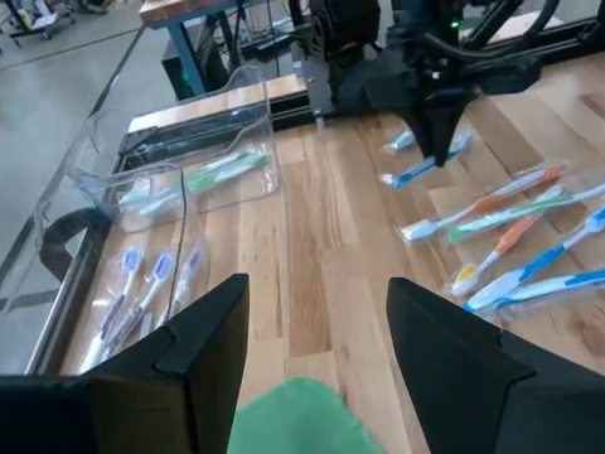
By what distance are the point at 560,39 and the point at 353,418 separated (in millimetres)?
623

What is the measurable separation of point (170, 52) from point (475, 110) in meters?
1.912

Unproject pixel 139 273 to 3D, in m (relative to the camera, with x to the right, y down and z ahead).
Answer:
(-0.190, 0.054, 0.466)

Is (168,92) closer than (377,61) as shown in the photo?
No

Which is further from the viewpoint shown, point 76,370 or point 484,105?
point 484,105

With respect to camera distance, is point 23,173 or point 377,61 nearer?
point 377,61

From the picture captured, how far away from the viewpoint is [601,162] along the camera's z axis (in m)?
0.444

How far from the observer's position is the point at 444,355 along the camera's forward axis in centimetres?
7.7

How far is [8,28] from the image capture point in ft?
16.435

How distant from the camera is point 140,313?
42.1 centimetres

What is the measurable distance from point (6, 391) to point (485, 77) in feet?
1.271

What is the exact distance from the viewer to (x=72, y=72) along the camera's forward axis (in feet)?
12.956

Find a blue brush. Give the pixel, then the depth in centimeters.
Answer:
(419,170), 45.1 centimeters

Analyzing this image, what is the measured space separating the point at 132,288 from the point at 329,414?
0.862 feet

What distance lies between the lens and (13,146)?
9.970 ft

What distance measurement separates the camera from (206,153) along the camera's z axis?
624 millimetres

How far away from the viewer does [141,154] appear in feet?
2.115

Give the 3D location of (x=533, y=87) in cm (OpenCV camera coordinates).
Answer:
(31.5, -19.0, 56.8)
